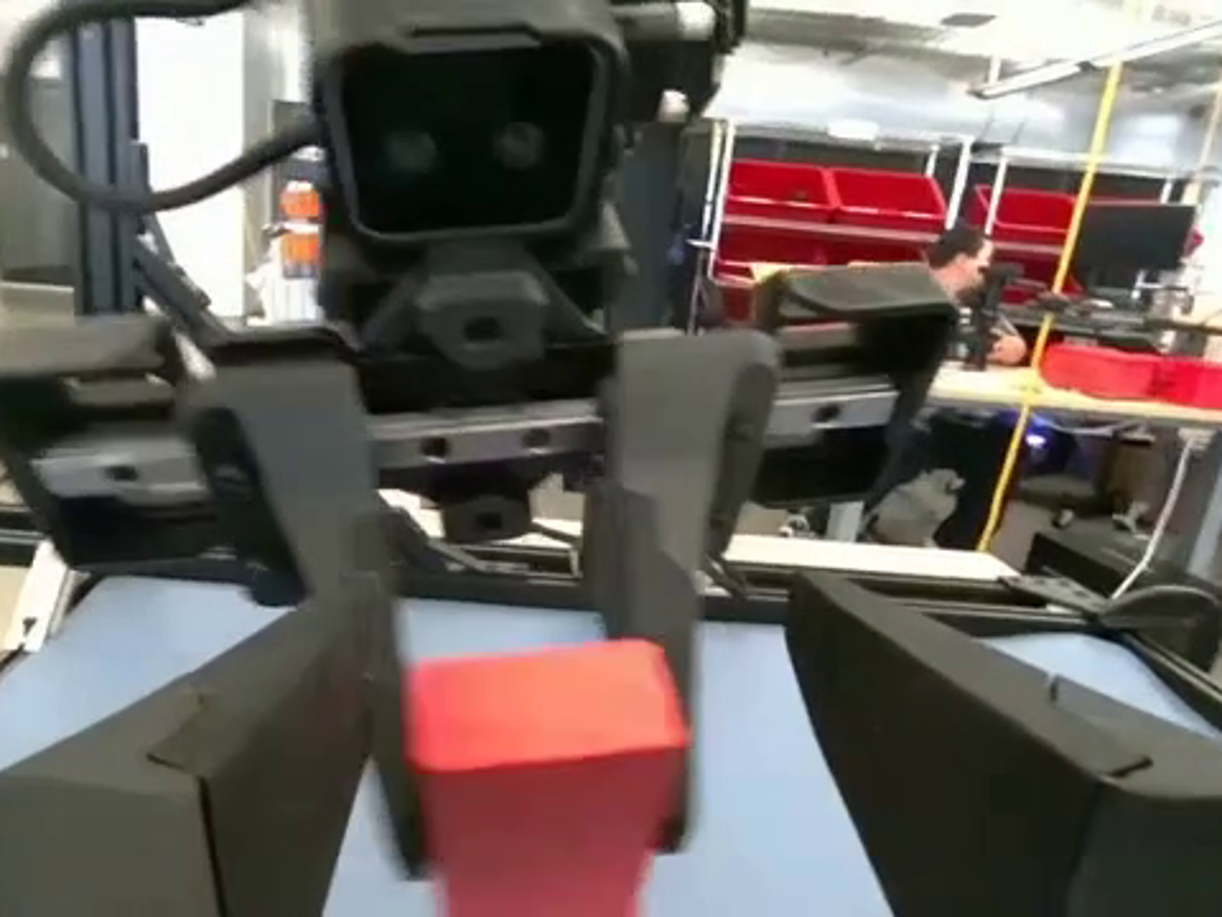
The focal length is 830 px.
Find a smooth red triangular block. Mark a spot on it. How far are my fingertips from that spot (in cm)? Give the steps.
Where the fingertips would meet: pixel (586, 601), depth: about 10.9 cm
Smooth red triangular block: pixel (548, 734), depth: about 10.1 cm
Ahead = object depth - fingertip depth = 10.1 - 10.9 = -0.8 cm
Right of the fingertips: about -0.5 cm
Down from the fingertips: about 1.5 cm
Total distance = sqrt(ahead^2 + right^2 + down^2) = sqrt((-0.8)^2 + (-0.5)^2 + 1.5^2) = 1.8 cm
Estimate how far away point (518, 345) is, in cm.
16.6
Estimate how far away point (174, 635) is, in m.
0.496
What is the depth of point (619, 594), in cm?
13.7
